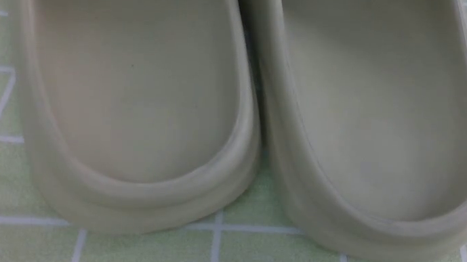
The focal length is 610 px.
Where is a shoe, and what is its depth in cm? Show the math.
Pixel: (135, 94)
Edges: (15, 59), (241, 24)
Apparent size = √((241 − 15)² + (59 − 24)²) = 229 px
True size ≈ 8.6 cm
Depth = focal length × true size ÷ apparent size = 610 × 8.6 ÷ 229 = 22.9 cm
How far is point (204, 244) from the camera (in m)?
0.225
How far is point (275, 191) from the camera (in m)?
0.244
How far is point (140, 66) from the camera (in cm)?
26.5
